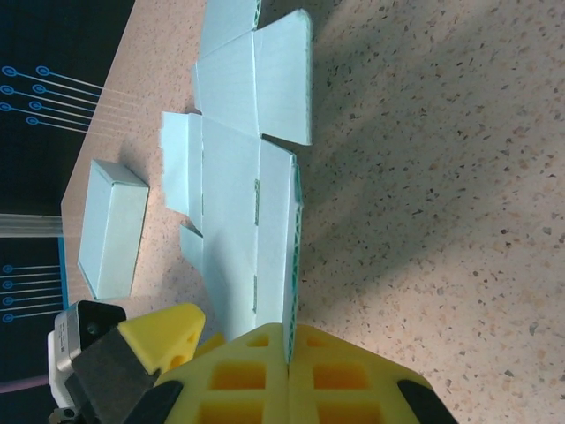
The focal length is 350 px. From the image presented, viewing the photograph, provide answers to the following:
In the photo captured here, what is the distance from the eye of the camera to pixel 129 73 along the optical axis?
490 millimetres

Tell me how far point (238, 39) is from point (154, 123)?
301 millimetres

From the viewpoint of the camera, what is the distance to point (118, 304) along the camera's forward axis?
47.8cm

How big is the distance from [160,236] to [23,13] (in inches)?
14.46

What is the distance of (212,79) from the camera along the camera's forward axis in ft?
0.69

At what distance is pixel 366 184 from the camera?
191 mm

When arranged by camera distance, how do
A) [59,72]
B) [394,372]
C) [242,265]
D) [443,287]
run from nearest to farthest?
[394,372] → [443,287] → [242,265] → [59,72]

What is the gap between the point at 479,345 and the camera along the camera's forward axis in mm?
145

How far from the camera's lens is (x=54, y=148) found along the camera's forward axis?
0.66 m

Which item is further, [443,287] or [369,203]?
[369,203]

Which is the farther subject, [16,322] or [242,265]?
[16,322]

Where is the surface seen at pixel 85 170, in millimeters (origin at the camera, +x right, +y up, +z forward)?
(-375, 84, 647)

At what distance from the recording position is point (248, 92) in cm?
14.1

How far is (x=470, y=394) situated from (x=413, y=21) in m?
0.18

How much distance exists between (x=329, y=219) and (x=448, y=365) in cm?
9.7

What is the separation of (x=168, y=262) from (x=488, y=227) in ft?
1.02

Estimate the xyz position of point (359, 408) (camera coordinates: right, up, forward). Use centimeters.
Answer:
(1.3, -3.4, 6.0)

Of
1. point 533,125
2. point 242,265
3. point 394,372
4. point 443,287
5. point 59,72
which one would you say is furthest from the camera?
point 59,72

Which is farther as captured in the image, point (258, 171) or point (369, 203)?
point (369, 203)

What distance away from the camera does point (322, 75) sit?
0.714ft

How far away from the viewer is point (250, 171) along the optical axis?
0.505 feet

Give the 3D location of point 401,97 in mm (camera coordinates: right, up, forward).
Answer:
(60, 61, 177)

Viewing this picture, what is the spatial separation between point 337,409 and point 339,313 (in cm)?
14.3
